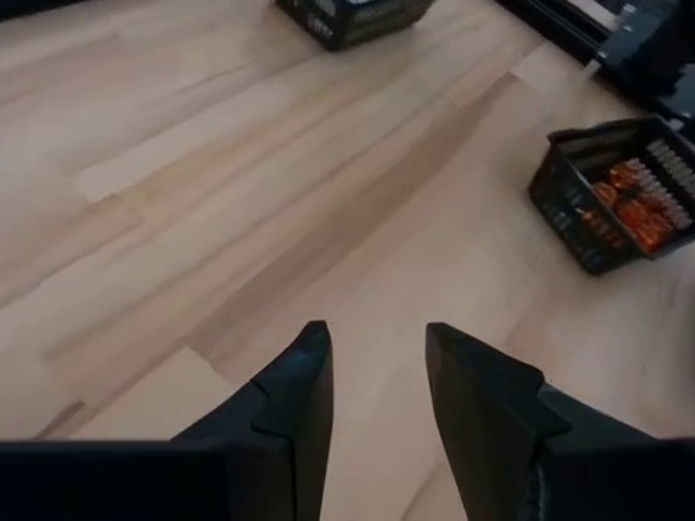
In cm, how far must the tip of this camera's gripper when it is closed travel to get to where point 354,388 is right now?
15.1

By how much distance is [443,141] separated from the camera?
0.39m

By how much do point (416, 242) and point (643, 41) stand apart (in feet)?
1.39

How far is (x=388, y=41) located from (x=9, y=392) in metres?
0.40

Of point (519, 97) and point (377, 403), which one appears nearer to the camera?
point (377, 403)

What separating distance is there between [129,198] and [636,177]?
0.43 m

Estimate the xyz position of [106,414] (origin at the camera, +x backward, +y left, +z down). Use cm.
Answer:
(-21.0, 10.9, 7.0)

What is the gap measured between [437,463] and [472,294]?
11.3 centimetres

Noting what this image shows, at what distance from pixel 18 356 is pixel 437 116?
0.34m

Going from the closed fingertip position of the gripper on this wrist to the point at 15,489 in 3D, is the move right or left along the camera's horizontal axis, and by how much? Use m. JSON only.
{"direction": "left", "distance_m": 0.034}

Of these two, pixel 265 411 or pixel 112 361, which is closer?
pixel 265 411

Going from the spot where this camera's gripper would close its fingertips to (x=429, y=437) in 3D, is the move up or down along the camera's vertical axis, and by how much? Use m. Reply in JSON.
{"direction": "down", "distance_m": 0.075}

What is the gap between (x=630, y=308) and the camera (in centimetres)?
35.0

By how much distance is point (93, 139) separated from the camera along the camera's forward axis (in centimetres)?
28.6

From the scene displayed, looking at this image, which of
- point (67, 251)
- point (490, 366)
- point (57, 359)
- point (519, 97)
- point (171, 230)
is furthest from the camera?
point (519, 97)

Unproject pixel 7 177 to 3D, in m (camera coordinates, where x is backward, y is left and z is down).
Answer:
(-0.256, 0.187, -0.046)

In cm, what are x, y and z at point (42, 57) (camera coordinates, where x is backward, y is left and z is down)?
(-30.7, 20.2, -13.5)

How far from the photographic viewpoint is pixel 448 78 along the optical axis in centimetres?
44.1

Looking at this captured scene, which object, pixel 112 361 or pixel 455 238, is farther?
pixel 455 238

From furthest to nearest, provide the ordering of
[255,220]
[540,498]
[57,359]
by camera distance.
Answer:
[255,220], [57,359], [540,498]

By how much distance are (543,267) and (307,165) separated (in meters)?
0.19

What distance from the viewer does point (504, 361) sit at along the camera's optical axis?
0.08m

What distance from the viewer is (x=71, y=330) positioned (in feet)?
0.73

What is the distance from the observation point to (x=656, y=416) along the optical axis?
11.99 inches

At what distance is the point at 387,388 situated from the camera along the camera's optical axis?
258mm

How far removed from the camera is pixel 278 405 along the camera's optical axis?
66 mm

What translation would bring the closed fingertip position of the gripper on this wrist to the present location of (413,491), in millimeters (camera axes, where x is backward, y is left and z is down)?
(-123, -23, 95)
